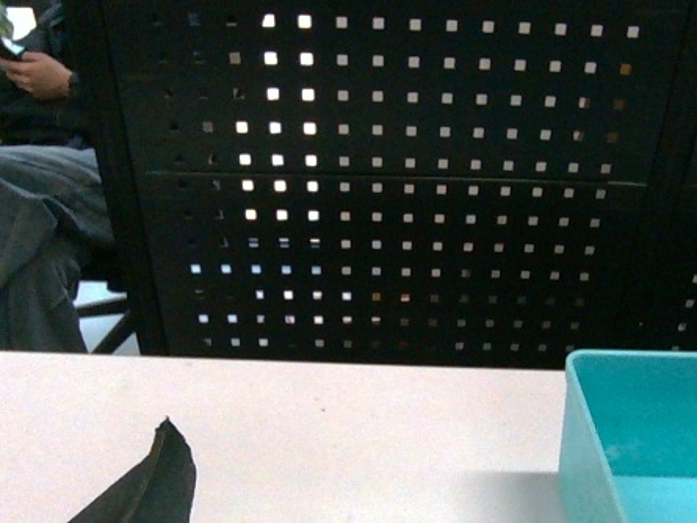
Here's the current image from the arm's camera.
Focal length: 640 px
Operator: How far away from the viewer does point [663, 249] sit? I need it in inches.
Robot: Its depth is about 29.3 inches.
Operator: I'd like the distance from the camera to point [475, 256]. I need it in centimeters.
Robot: It's roughly 76.6 centimeters from the lens.
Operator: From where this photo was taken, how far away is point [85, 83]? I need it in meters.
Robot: Somewhere near 0.723 meters.
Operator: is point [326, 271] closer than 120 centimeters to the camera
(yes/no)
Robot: Yes.
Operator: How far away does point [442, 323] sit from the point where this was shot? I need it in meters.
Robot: That's 0.810 meters.
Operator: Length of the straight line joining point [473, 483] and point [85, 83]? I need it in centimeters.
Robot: Somewhere around 58.8 centimeters.
